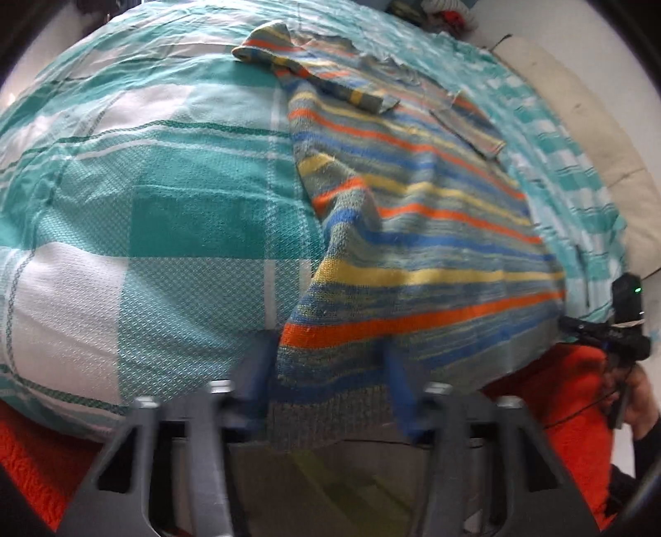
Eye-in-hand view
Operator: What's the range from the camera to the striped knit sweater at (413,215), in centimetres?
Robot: 15.8 centimetres.
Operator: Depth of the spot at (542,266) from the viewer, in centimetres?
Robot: 23.5 centimetres.
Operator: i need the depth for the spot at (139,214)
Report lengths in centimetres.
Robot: 9.9 centimetres.
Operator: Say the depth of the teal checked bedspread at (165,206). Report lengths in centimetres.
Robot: 10.5 centimetres.
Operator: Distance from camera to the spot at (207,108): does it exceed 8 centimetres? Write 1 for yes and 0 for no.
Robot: 1
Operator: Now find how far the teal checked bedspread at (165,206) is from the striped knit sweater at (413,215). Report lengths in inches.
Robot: 5.8 inches.
